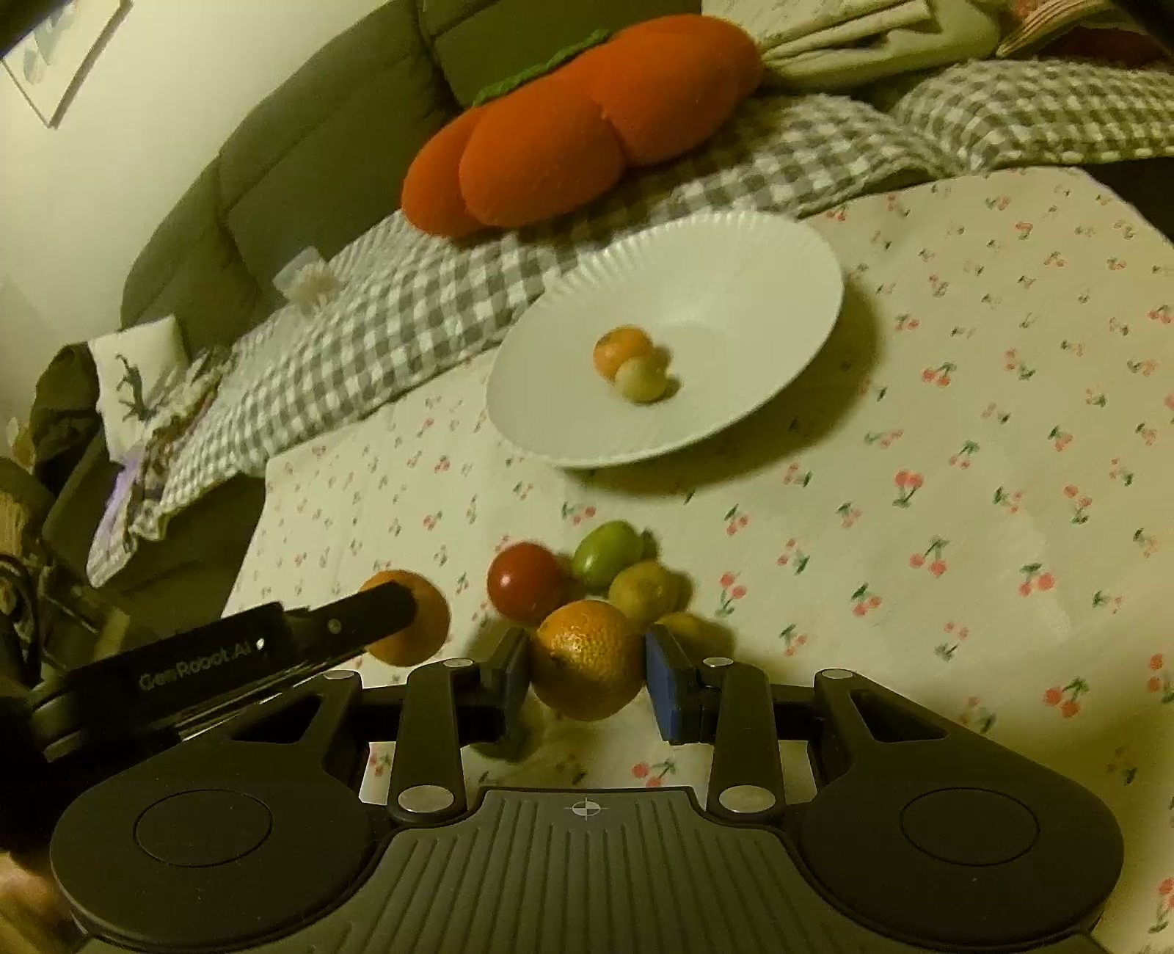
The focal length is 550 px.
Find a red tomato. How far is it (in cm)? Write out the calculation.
Pixel: (524, 577)
Opposite edges: (495, 609), (556, 555)
Span in the image = sqrt((556 - 495)^2 + (609 - 555)^2) = 81 px
Real span: about 3.7 cm
Distance = focal length * real span / span in the image = 550 * 3.7 / 81 = 25.1 cm
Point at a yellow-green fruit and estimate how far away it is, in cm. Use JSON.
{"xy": [646, 586], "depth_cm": 21.3}
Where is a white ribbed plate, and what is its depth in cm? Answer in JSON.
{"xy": [732, 286], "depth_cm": 30.4}
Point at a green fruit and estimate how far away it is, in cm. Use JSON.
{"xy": [608, 550], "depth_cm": 23.3}
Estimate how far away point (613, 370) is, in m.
0.30
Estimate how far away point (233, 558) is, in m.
0.73
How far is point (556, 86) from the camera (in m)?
0.33
